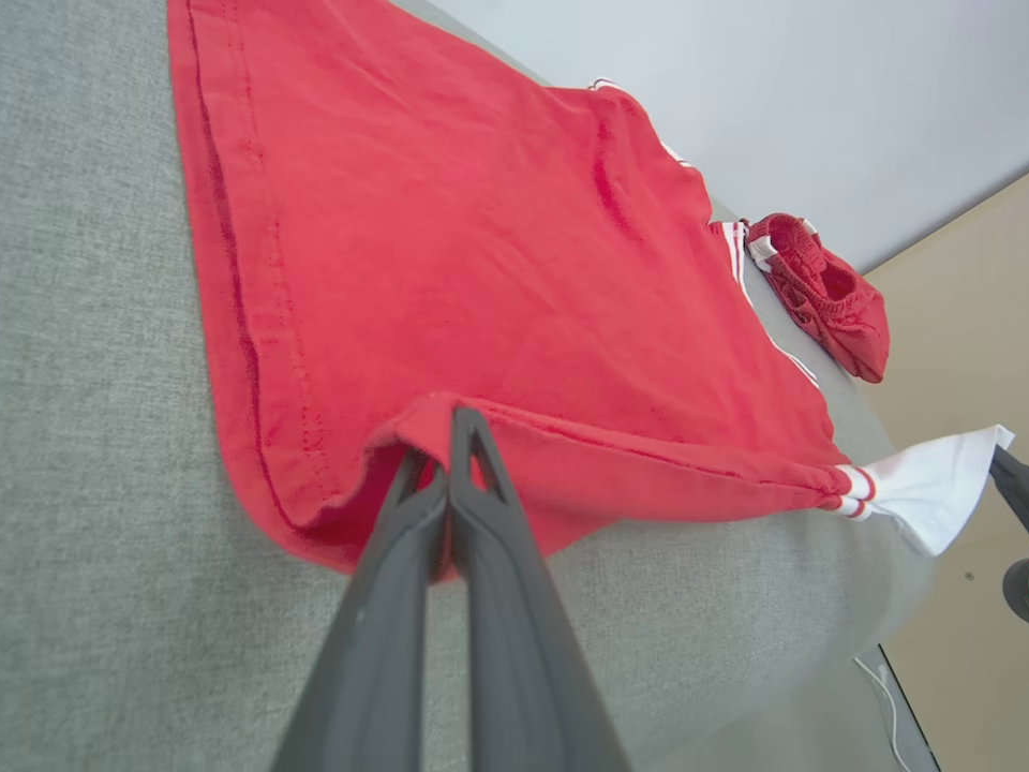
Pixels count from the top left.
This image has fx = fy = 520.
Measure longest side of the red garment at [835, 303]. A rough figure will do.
about 18 cm
